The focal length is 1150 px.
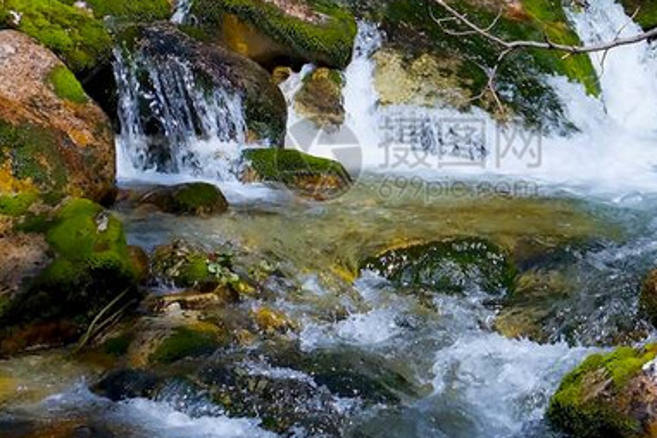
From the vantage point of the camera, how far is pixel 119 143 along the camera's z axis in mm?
10460

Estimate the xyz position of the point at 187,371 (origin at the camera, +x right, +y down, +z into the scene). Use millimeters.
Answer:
(-791, 856, 6595)

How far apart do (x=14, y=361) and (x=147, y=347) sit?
2.63ft

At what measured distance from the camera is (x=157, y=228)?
28.7ft

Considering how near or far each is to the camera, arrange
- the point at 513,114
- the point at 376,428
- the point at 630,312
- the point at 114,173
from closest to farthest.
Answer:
the point at 376,428 < the point at 630,312 < the point at 114,173 < the point at 513,114

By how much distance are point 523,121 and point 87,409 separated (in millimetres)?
6436

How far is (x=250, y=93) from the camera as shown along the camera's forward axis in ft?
35.4

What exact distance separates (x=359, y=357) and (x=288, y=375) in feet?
1.78

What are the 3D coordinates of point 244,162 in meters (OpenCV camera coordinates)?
(-0.74, -0.50, 10.20)

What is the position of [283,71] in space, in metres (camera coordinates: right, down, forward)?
(-0.46, -1.51, 11.75)

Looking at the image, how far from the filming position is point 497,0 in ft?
40.8

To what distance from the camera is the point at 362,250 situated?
8.62 metres

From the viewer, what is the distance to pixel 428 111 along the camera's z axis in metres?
11.5

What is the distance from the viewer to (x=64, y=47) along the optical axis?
1051 centimetres

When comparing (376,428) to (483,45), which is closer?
(376,428)

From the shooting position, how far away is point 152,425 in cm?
616

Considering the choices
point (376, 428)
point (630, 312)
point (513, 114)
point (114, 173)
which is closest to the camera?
point (376, 428)

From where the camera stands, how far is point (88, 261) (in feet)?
24.0

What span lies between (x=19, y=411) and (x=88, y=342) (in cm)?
90

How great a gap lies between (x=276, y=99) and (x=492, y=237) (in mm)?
3040

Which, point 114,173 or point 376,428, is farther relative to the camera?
point 114,173

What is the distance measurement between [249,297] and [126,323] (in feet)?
2.79

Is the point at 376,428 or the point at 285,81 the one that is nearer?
the point at 376,428
